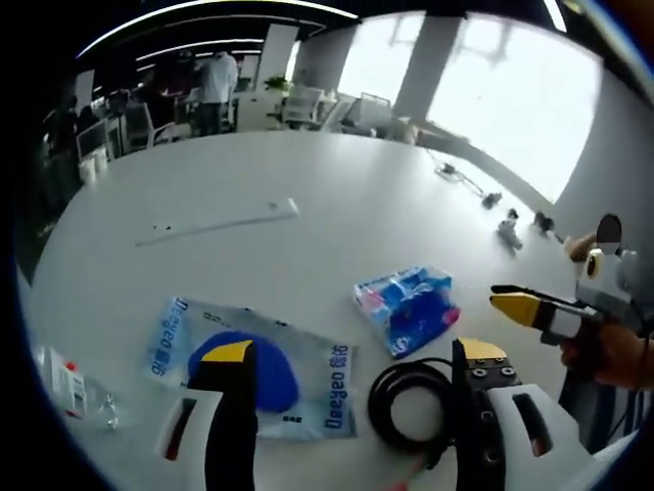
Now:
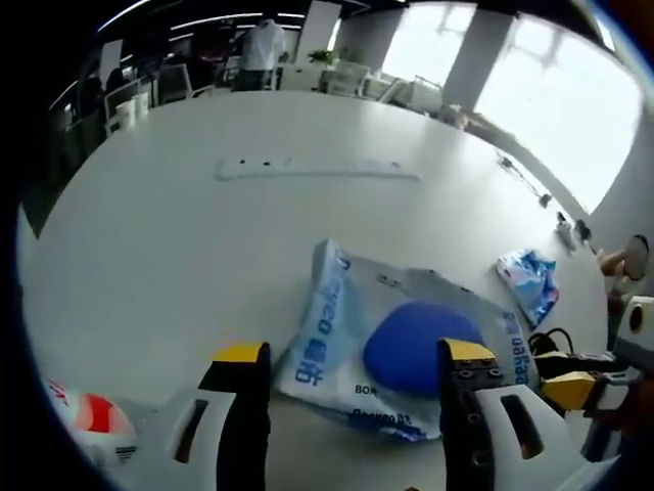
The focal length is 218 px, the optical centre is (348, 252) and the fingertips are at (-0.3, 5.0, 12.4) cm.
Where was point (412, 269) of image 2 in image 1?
[233, 308]
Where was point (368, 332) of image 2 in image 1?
[191, 352]
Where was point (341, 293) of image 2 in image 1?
[178, 326]
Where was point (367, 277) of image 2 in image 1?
[197, 315]
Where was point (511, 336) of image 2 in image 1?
[333, 369]
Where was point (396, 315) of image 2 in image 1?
[210, 342]
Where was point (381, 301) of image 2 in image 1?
[203, 332]
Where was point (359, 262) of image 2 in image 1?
[194, 304]
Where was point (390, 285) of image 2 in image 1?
[213, 320]
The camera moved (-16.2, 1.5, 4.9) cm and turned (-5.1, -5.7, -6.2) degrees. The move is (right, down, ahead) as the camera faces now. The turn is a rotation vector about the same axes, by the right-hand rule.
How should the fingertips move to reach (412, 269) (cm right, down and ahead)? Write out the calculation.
Match in image 1: (233, 308)
Lens distortion: too large to triangulate
Depth by eye ≈ 17.4 cm
Right of the camera ≈ 5.3 cm
Down from the camera ≈ 1.4 cm
Offset = (right, down, depth) − fingertips = (5.3, 1.4, 17.4) − (-0.3, 5.0, 12.4) = (5.6, -3.6, 5.0) cm
Would closing now pinch that exact spot? no
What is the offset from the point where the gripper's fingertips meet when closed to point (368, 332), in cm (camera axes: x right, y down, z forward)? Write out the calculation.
Match in image 1: (191, 352)
Lens distortion: too large to triangulate
Depth by eye ≈ 13.3 cm
Right of the camera ≈ 1.3 cm
Down from the camera ≈ 5.1 cm
Offset = (right, down, depth) − fingertips = (1.3, 5.1, 13.3) − (-0.3, 5.0, 12.4) = (1.6, 0.1, 0.9) cm
Would closing now pinch that exact spot? maybe
